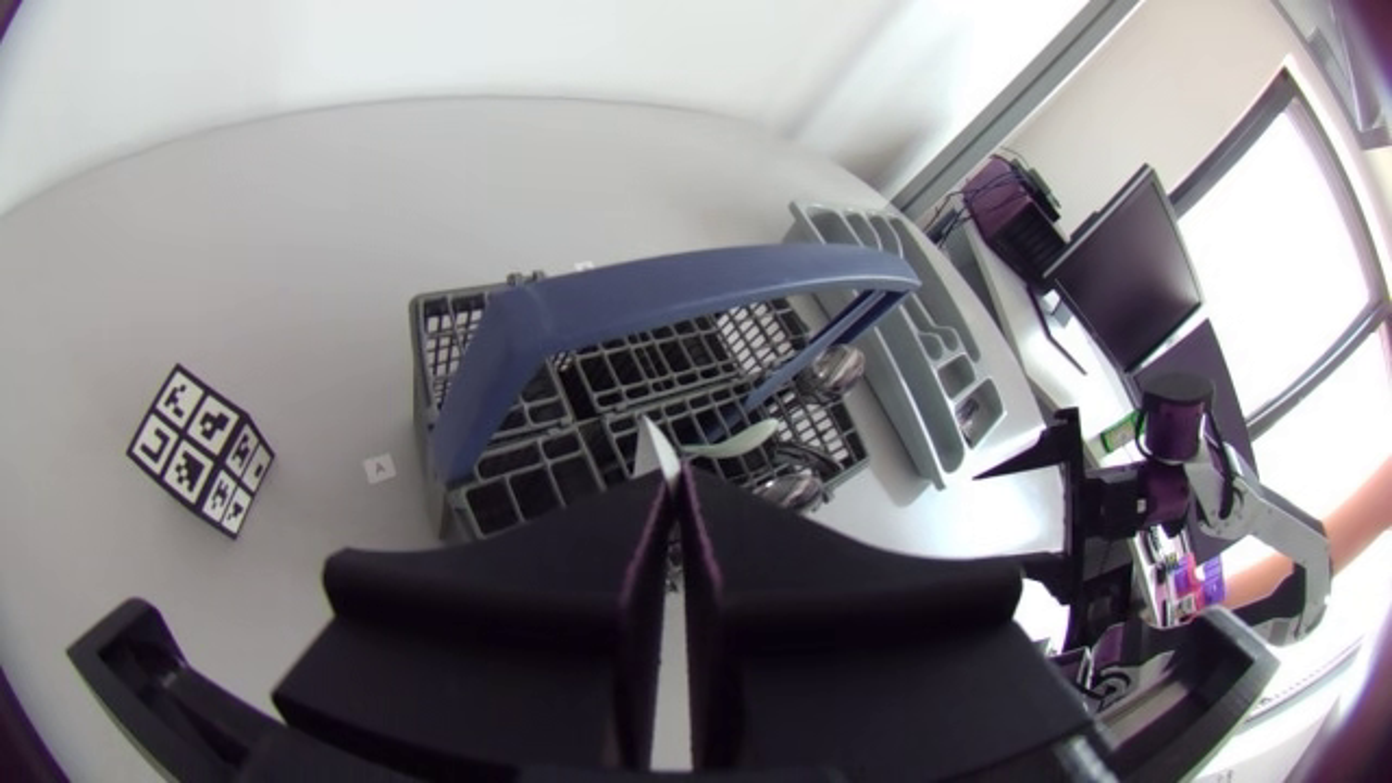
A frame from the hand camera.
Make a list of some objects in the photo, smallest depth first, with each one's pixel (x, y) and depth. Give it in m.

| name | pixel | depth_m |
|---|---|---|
| gray dishwasher cutlery basket | [533, 392] | 0.195 |
| metal spoon | [836, 370] | 0.263 |

